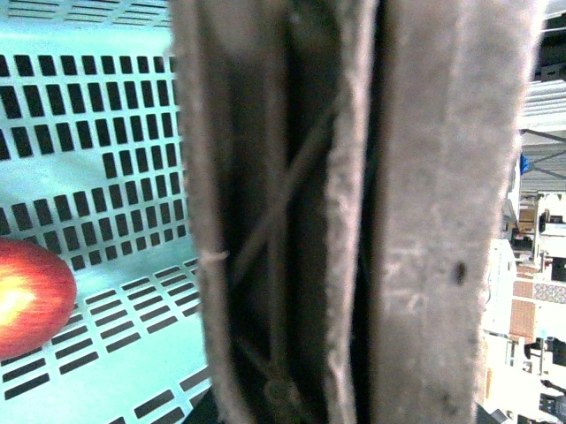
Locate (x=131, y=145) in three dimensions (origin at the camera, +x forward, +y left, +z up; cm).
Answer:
(27.2, 11.7, 5.5)

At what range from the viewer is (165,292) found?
291mm

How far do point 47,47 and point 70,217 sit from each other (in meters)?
0.113

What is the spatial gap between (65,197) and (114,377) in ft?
0.420

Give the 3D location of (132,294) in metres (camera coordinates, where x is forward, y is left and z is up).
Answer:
(0.286, 0.122, -0.064)

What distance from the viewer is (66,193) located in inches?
9.78

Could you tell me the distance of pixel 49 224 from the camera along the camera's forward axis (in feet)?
0.805

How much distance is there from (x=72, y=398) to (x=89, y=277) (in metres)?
0.097

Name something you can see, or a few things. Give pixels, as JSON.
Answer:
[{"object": "apple", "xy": [31, 299]}, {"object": "handle", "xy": [283, 212]}]

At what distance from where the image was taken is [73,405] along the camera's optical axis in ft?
0.657

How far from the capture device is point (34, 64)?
0.712 ft

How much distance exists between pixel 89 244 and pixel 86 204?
0.103 feet

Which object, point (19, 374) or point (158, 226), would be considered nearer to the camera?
point (19, 374)

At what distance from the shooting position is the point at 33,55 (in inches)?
8.47

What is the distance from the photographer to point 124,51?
249mm

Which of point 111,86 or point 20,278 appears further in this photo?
point 111,86

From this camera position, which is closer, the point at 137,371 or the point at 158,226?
the point at 137,371

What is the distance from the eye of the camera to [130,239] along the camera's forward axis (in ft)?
0.955
